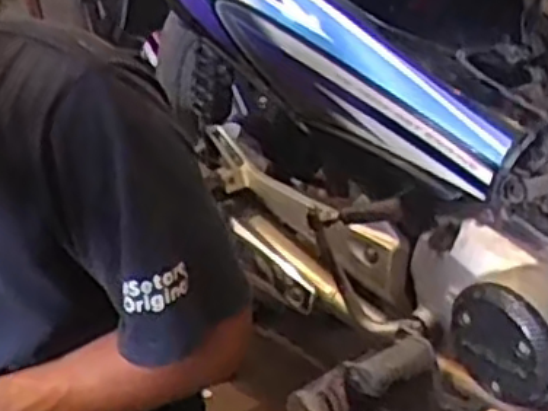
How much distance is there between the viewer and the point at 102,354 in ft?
2.438

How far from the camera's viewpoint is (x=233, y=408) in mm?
1304

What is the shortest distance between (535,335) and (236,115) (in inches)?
29.34

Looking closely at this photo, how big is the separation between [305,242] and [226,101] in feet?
0.918

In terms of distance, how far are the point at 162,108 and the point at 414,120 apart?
0.301m

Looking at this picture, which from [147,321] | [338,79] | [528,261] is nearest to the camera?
[147,321]

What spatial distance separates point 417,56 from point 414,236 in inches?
8.20

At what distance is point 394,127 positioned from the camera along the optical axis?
2.967ft

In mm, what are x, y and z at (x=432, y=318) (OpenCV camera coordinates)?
(181, 129, 977)

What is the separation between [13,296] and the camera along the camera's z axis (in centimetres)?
72.9

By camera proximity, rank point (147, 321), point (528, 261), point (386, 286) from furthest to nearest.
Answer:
point (386, 286), point (528, 261), point (147, 321)

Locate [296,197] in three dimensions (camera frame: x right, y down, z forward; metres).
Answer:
(0.030, -0.011, 1.110)

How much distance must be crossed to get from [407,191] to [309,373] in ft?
2.110

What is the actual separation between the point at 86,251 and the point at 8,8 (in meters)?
1.777

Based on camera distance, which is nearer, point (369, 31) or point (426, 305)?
point (369, 31)

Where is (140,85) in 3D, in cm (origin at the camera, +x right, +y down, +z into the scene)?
(-10.7, -9.7, 67.7)

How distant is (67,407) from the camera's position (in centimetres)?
74.5

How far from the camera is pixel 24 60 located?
645 millimetres

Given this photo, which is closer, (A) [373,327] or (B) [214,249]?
(B) [214,249]

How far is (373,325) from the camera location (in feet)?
3.213

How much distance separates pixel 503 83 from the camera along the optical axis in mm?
893

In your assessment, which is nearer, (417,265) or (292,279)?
(417,265)

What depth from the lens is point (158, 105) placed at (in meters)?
0.689
